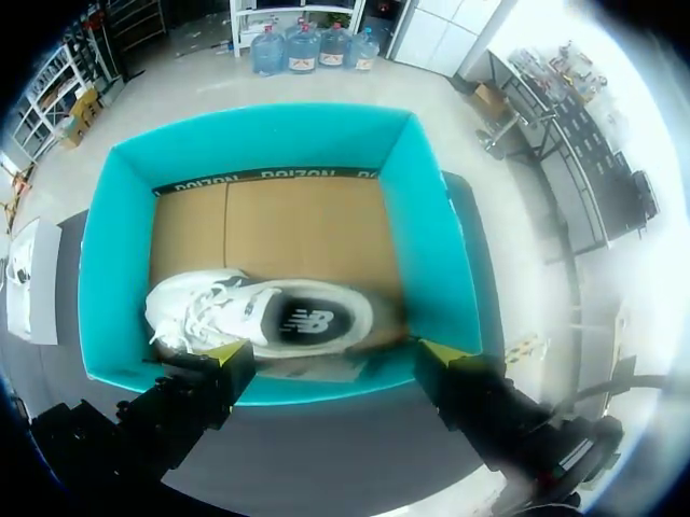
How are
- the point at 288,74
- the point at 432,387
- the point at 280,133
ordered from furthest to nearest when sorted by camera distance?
the point at 288,74 → the point at 280,133 → the point at 432,387

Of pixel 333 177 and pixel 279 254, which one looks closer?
pixel 279 254

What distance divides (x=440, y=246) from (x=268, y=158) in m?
0.252

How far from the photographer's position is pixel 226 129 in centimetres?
21.5

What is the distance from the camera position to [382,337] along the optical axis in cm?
30.6

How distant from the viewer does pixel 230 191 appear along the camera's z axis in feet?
1.059

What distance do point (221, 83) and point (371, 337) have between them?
2.256 metres

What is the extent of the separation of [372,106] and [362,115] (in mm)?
17

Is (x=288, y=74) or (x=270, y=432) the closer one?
(x=270, y=432)

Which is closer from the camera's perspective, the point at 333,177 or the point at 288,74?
the point at 333,177

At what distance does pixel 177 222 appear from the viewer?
295 millimetres

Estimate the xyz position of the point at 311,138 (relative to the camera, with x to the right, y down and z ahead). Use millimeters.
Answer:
(-35, -158, 262)

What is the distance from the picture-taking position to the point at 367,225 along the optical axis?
1.130 ft

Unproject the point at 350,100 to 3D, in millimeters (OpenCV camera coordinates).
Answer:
(101, -1258, 1466)

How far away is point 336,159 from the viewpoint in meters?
0.315

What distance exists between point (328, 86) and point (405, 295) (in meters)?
1.899

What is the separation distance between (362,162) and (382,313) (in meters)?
0.229

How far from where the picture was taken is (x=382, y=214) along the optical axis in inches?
13.89

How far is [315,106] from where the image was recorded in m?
0.209

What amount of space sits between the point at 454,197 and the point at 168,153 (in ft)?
1.630

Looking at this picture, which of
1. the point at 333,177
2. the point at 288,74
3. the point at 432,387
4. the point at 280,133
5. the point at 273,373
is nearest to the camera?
the point at 432,387

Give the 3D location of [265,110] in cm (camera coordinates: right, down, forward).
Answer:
(-7.9, -16.5, 20.1)

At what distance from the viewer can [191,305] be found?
7.97 inches
